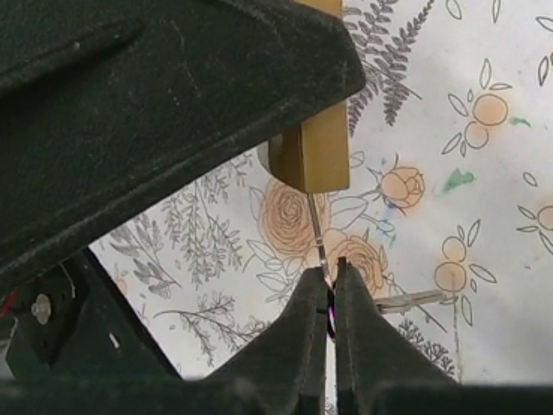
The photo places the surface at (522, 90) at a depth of 7.5 in.
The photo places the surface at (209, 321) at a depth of 11.7 in.
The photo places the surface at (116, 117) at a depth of 3.5 in.
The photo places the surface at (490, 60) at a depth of 7.8 in.
